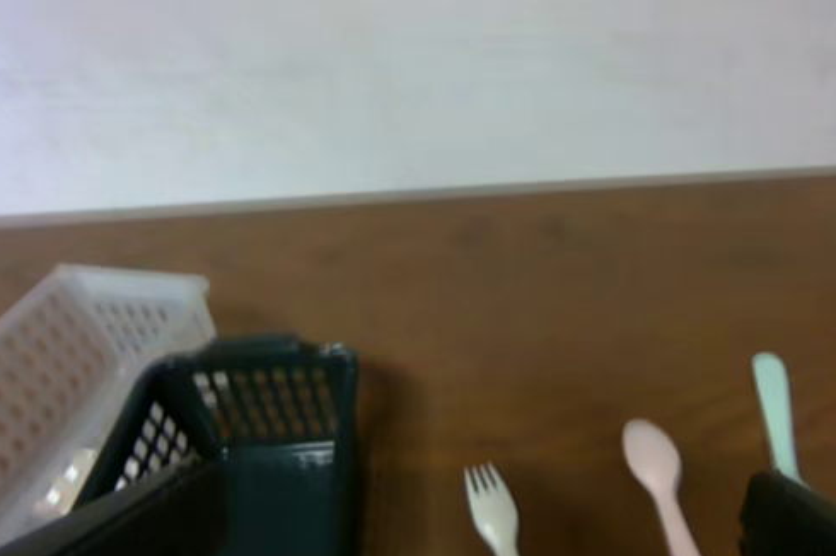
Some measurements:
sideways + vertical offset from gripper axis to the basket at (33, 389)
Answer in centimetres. 29.9 left, then 13.3 down
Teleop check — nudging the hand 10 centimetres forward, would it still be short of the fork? yes
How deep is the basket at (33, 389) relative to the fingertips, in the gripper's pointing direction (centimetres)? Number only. 23.6
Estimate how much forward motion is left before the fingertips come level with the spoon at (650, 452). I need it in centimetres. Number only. 21.2
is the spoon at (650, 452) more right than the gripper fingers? yes
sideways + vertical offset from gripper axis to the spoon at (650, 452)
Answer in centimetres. 11.0 right, then 16.2 down
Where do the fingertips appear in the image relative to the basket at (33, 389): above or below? below
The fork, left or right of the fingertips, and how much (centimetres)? 0.5 right
